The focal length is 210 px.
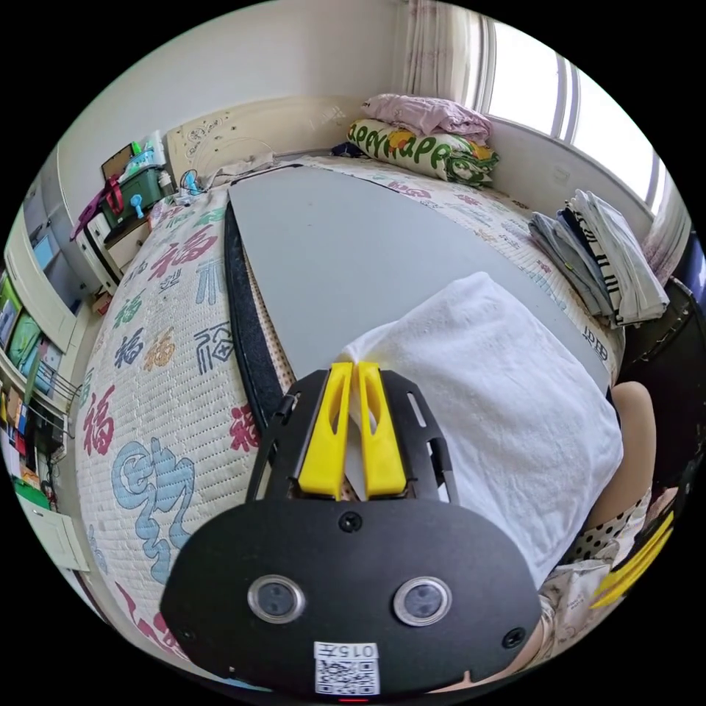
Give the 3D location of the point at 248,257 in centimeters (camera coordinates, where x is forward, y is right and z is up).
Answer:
(40.3, -24.7, 23.6)

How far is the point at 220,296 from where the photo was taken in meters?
0.36

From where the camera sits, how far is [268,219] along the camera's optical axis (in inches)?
20.37

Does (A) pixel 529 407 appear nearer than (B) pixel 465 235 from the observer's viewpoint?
Yes

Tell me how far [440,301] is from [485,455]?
9.13 inches

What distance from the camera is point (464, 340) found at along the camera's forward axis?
279 mm

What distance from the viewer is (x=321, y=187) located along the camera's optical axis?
27.29 inches

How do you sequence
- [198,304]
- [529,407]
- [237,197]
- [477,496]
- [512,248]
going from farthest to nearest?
[237,197] → [512,248] → [198,304] → [529,407] → [477,496]

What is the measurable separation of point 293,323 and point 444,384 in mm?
232

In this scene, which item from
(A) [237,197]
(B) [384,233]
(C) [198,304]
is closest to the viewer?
(C) [198,304]

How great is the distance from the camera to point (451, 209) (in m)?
0.65

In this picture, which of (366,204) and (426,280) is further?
(366,204)

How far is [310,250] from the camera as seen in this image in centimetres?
40.9

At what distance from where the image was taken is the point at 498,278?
15.04 inches

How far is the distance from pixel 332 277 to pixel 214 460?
350mm

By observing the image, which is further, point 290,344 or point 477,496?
point 290,344

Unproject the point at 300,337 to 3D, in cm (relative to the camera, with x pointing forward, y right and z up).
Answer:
(29.0, -8.0, 3.3)

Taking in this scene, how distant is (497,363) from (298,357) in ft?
0.95

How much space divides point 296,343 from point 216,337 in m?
0.16

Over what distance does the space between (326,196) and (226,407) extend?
30.01 inches

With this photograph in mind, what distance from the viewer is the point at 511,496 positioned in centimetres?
17.0

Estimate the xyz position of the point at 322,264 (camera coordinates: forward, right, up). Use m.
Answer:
(0.381, -0.067, 0.189)

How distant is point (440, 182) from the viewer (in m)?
1.06
